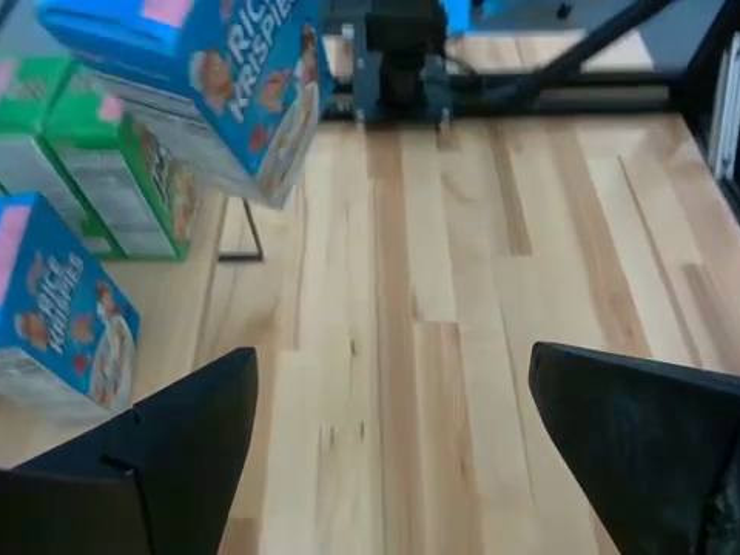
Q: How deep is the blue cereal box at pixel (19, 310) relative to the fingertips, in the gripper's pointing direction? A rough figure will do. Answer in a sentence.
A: The fingertips would draw level with the blue cereal box at pixel (19, 310) after a forward move of 10 cm.
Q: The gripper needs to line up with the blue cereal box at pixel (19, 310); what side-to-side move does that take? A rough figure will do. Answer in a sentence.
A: The lateral move that lines the hand up with the blue cereal box at pixel (19, 310) is 15 cm left.
